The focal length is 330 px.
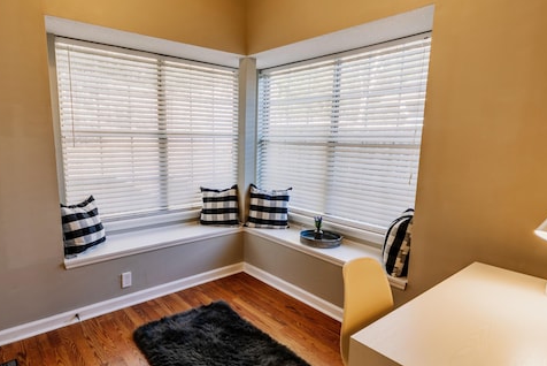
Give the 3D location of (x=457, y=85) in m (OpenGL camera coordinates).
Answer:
(1.00, 0.53, -1.95)

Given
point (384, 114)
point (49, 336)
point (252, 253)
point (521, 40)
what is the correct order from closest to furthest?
point (521, 40), point (49, 336), point (384, 114), point (252, 253)

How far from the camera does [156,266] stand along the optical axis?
2.78m

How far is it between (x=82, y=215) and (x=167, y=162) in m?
0.96

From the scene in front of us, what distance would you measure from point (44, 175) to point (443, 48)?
8.46 ft

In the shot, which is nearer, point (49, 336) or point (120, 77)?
point (49, 336)

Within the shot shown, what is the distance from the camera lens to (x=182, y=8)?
2678mm

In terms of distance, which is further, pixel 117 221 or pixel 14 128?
pixel 117 221

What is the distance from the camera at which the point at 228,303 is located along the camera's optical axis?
278 centimetres

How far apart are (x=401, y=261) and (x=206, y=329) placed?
56.7 inches

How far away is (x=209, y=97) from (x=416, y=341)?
9.55ft

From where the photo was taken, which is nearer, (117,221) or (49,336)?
(49,336)

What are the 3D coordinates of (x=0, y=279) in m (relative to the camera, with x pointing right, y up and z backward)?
(-1.77, -0.62, -1.98)

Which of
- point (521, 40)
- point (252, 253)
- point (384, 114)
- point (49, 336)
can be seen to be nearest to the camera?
point (521, 40)

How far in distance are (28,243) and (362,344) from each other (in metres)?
2.18

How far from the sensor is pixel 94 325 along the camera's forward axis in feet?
7.69

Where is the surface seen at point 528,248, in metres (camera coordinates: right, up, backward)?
(1.25, -0.32, -1.78)

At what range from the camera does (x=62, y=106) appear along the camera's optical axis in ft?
8.16

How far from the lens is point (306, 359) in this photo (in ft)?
7.03

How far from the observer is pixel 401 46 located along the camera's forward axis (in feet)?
8.56

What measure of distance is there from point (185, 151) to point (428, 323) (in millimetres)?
2640

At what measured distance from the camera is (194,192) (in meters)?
3.40

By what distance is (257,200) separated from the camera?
133 inches
